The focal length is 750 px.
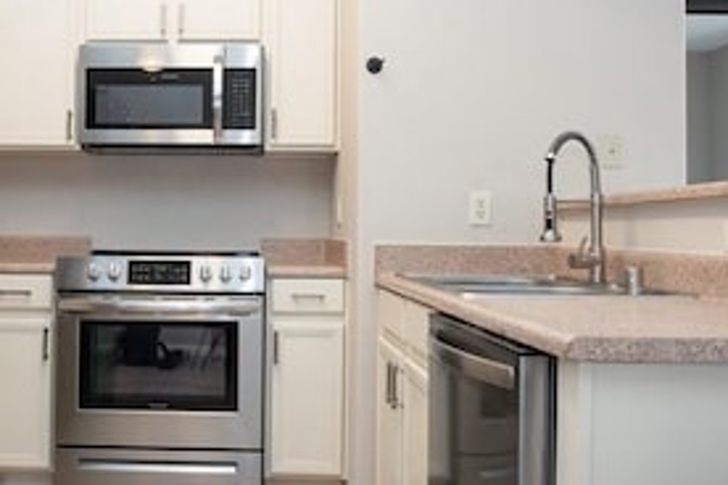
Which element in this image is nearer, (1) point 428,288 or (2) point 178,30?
(1) point 428,288

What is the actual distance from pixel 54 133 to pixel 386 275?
1.48m

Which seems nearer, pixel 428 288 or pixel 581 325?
pixel 581 325

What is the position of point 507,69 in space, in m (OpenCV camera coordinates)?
(0.49, -0.63, 2.85)

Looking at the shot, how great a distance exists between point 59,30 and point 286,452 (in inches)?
76.0

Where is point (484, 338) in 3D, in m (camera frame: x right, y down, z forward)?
(0.20, 0.17, 1.45)

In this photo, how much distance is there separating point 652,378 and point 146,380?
2.03 meters

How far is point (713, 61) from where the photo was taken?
11.3ft

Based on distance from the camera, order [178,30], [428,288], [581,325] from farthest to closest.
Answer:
[178,30] → [428,288] → [581,325]

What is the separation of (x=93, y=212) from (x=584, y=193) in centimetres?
204

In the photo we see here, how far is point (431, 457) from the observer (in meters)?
1.84

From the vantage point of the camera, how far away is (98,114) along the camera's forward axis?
9.42 feet

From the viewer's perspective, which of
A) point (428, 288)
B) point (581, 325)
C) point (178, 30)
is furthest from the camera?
point (178, 30)

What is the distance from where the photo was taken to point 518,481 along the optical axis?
1251mm

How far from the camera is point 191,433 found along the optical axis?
278 cm

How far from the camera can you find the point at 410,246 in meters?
2.78

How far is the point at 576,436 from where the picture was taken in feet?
3.84

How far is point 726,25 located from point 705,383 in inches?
104

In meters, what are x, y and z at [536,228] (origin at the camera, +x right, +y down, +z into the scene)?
(0.58, -0.06, 2.88)

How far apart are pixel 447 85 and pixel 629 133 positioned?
0.67m

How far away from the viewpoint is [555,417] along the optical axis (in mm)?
1219

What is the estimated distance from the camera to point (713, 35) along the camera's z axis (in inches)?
136
